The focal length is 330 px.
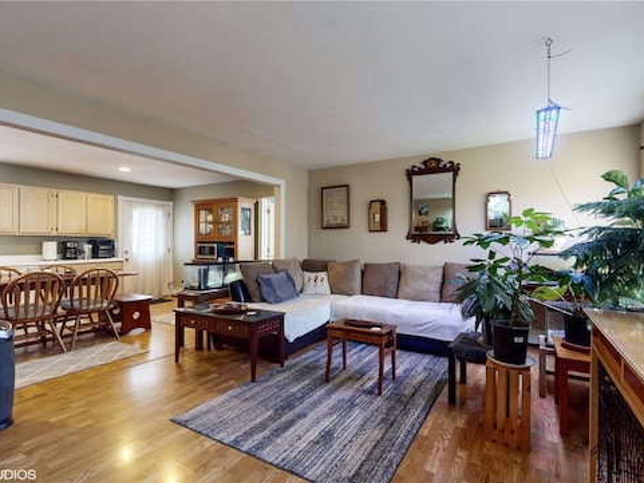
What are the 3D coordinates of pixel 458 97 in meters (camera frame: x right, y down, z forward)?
(1.19, -1.25, 2.68)

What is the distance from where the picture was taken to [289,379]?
116 inches

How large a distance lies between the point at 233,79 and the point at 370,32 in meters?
1.17

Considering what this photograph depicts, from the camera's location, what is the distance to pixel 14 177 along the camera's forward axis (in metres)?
5.61

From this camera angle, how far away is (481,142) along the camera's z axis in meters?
3.91

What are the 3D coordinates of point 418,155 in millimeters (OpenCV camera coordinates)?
(1421, -1236, 4552)

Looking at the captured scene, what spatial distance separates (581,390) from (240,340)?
3.34m

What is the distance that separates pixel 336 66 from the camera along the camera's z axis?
90.6 inches

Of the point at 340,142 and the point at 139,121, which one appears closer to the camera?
the point at 139,121

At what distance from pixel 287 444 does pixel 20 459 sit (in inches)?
58.1

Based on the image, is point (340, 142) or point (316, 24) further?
point (340, 142)

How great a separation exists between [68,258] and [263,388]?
516 centimetres

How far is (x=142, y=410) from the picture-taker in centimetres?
254

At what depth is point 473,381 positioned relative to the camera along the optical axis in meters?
2.77

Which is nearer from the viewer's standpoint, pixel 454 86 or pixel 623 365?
pixel 623 365

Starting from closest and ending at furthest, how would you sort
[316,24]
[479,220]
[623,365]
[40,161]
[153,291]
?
1. [623,365]
2. [316,24]
3. [479,220]
4. [40,161]
5. [153,291]

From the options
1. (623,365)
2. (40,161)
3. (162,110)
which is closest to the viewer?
(623,365)

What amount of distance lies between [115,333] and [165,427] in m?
2.53

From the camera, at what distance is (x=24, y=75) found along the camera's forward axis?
8.91 ft

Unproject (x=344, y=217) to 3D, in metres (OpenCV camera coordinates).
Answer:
(0.41, -0.39, 5.26)

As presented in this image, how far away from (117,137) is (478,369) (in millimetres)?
4119

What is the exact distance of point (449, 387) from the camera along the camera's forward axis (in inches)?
95.0

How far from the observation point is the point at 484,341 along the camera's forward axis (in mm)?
2462
